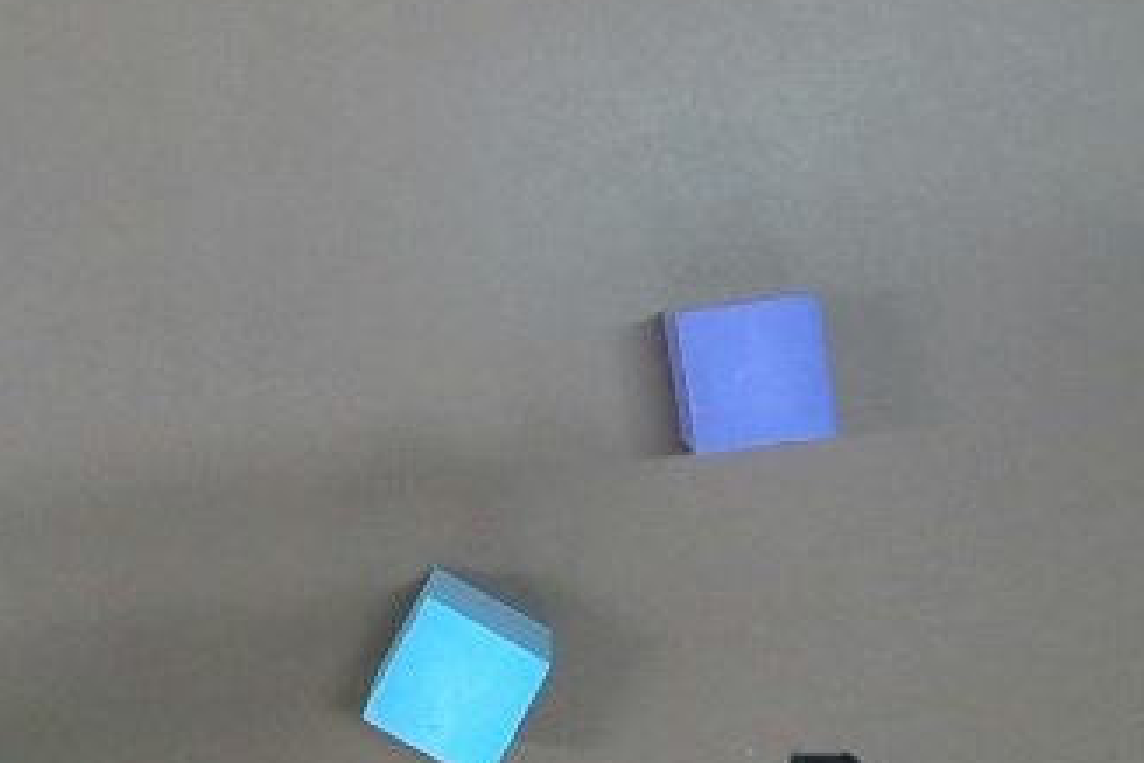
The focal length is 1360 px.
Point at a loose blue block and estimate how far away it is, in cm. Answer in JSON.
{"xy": [460, 677], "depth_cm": 56.6}
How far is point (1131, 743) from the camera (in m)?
0.61
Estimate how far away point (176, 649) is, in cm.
62.9
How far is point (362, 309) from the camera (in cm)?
62.5
